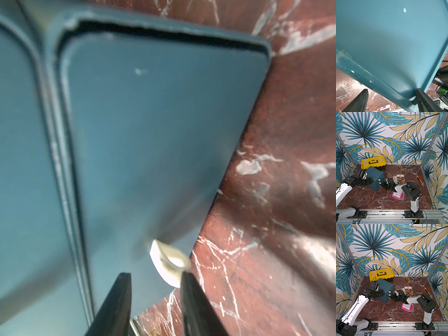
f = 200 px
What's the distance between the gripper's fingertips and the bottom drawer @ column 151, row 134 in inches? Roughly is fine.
That's about 3 in.
